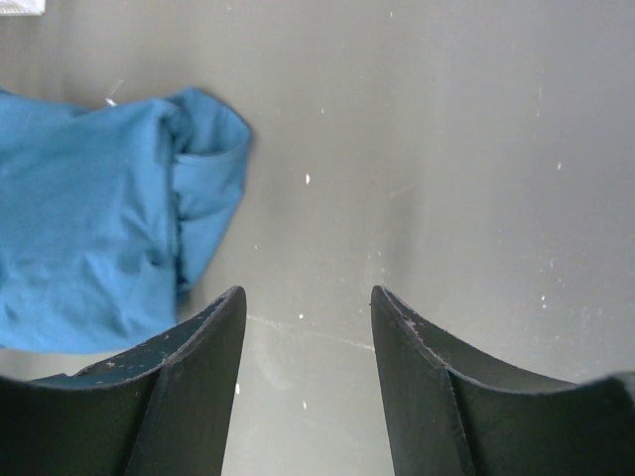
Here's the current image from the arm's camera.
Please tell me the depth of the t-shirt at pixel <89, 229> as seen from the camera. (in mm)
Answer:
It's roughly 317 mm from the lens.
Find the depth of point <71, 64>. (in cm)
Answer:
About 37.7 cm.
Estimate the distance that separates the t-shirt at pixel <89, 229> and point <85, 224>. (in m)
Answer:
I get 0.005 m.
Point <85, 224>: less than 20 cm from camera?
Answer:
No
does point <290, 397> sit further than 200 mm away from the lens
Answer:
Yes
